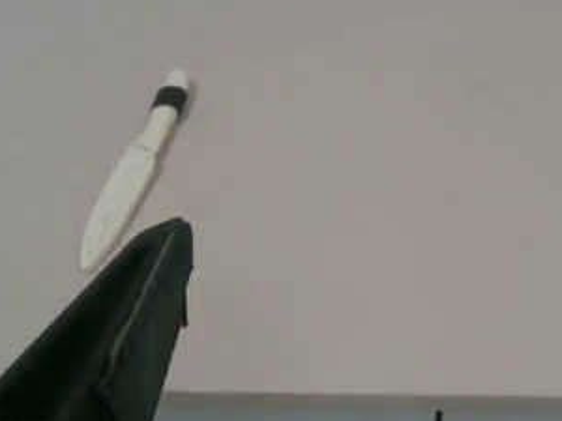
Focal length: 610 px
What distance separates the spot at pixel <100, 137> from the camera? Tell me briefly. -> From the lens, the spot at pixel <100, 137> is about 49.9 centimetres away.
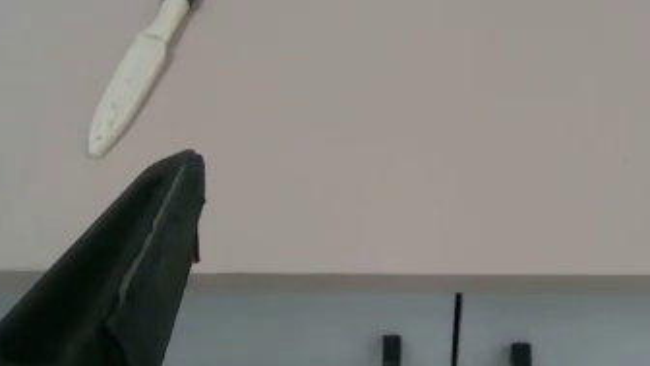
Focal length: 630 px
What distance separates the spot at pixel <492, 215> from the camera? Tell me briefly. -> From the lens, the spot at pixel <492, 215> is about 34.2 centimetres away.
